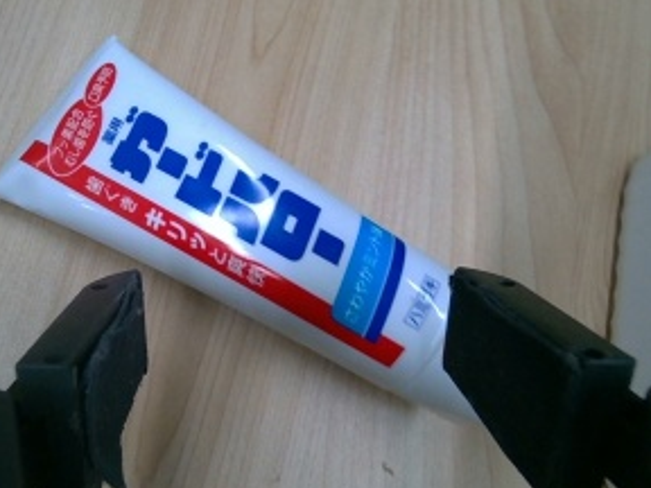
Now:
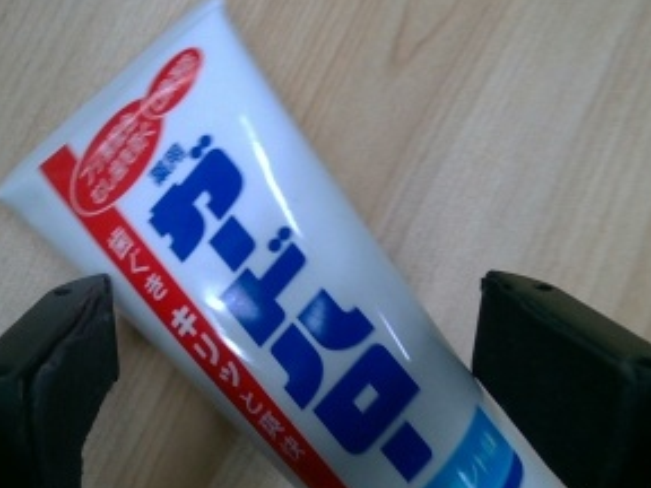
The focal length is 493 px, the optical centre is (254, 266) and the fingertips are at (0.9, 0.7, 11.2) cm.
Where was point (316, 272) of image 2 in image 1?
[232, 162]
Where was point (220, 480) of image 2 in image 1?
[207, 363]
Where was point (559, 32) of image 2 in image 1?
[356, 24]
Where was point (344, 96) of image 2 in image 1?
[227, 83]
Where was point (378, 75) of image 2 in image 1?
[246, 67]
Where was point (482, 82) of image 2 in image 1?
[316, 61]
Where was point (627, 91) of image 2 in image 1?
[410, 52]
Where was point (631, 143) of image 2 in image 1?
[424, 82]
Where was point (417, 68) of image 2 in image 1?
[271, 59]
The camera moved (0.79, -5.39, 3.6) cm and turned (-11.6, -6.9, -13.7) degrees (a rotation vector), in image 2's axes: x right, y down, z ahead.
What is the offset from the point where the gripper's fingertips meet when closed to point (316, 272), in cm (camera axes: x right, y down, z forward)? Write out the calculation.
Match in image 1: (232, 162)
Lens distortion: small
Corrected for the turn = (232, 162) rotated by (11.6, 6.9, 13.7) degrees = (331, 56)
Parallax in y = 56 - 272 = -216 px
Pixels from centre = 56 - 266 = -210 px
Depth = (focal length * move down - pixels from centre * move ahead) / parallax = (493 * (-5.39) - (-210) * 3.6) / (-216) = (-2657.27 - (-756)) / (-216) = -1901.27 / (-216) = 8.8 cm
Right of the camera = (x - centre x) * depth / focal length = (316 - 254) * 8.8 / 493 = 1.1 cm
Down from the camera = (y - centre y) * depth / focal length = (272 - 266) * 8.8 / 493 = 0.1 cm
From the fingertips = (right, down, depth) - fingertips = (1.1, 0.1, 8.8) - (0.9, 0.7, 11.2) = (0.2, -0.6, -2.4) cm
Would the fingertips close on that exact spot? maybe
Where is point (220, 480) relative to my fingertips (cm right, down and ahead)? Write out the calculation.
Match in image 1: (207, 363)
Lens distortion: small
Corrected for the turn = (207, 363) rotated by (11.6, 6.9, 13.7) degrees = (257, 256)
Parallax in y = 256 - 480 = -224 px
Pixels from centre = 256 - 266 = -10 px
Depth = (focal length * move down - pixels from centre * move ahead) / parallax = (493 * (-5.39) - (-10) * 3.6) / (-224) = (-2657.27 - (-36)) / (-224) = -2621.27 / (-224) = 11.7 cm
Right of the camera = (x - centre x) * depth / focal length = (220 - 254) * 11.7 / 493 = -0.8 cm
Down from the camera = (y - centre y) * depth / focal length = (480 - 266) * 11.7 / 493 = 5.1 cm
From the fingertips = (right, down, depth) - fingertips = (-0.8, 5.1, 11.7) - (0.9, 0.7, 11.2) = (-1.7, 4.4, 0.5) cm
Would the fingertips close on that exact spot? no
